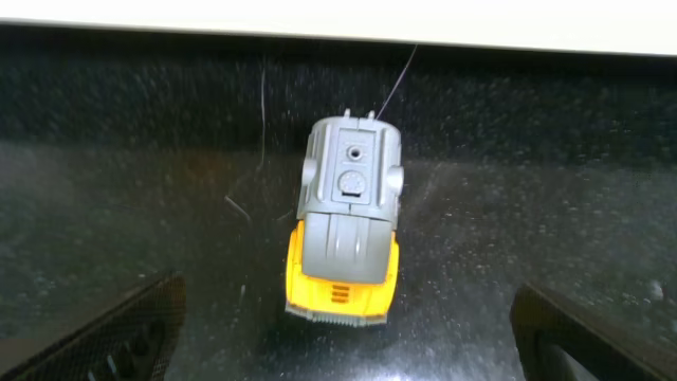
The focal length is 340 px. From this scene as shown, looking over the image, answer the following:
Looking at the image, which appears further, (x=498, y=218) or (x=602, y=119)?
(x=602, y=119)

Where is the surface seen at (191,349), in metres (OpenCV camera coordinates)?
(-0.081, 0.092, 0.199)

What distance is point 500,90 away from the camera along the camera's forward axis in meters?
0.263

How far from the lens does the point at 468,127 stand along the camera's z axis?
0.252 m

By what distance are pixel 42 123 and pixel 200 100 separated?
4.42 inches

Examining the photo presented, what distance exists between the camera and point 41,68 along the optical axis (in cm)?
25.8

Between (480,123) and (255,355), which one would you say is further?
(480,123)

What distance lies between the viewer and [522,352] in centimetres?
9.2

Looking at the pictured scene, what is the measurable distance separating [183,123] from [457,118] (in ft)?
0.659

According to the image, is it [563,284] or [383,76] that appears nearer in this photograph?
[563,284]

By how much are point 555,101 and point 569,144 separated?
3.7 cm

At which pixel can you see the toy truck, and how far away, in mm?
(344, 223), 154 mm

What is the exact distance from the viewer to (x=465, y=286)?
216mm

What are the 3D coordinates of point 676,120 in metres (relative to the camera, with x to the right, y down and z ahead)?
(0.262, -0.054, 0.258)

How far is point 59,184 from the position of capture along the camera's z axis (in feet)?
0.753

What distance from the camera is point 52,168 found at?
23.3 centimetres

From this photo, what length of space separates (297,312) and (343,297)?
31mm

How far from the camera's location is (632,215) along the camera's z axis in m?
0.234
